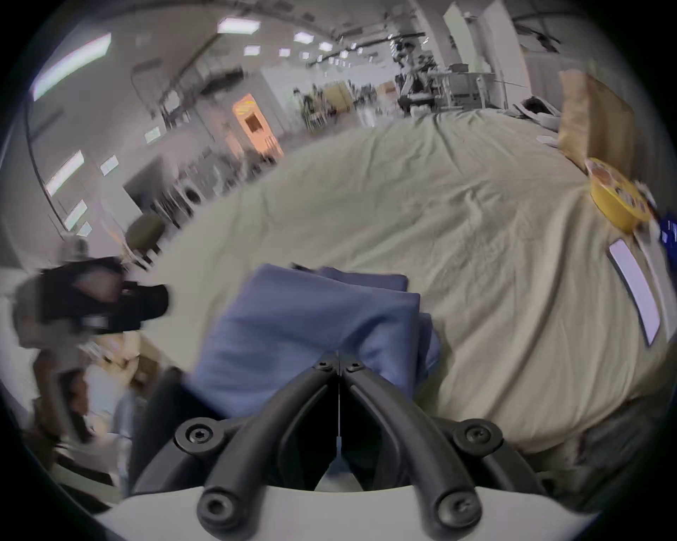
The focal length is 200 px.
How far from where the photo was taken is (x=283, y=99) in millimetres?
4755

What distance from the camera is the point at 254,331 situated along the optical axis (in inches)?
6.06

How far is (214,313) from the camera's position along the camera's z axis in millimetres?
313

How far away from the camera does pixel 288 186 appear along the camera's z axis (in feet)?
1.988

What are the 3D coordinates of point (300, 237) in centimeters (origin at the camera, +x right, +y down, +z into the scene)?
(-7.2, -6.3, 36.6)

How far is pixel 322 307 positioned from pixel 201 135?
8.500 m

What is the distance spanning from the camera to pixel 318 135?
405.4 centimetres

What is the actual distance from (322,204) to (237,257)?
22.2 centimetres

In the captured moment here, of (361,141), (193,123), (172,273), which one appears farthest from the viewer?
(193,123)

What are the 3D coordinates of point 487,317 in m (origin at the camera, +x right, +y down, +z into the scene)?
(0.150, 0.047, 0.162)

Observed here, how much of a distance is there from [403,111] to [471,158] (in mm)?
4160

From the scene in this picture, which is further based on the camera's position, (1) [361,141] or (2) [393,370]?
(1) [361,141]

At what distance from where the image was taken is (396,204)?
1.082 feet

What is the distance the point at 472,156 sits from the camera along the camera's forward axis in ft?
1.155

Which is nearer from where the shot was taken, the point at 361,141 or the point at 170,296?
the point at 170,296

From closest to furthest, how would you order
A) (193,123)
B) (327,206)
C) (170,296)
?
(327,206) < (170,296) < (193,123)

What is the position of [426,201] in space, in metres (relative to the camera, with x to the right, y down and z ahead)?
(0.149, -0.118, 0.307)

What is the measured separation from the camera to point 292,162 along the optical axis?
0.857 m

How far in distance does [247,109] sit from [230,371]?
26.586ft

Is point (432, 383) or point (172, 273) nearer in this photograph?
point (432, 383)

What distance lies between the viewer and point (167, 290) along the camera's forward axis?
499 mm

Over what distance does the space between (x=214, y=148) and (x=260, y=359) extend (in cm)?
838.4

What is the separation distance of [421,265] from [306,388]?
8.03 inches
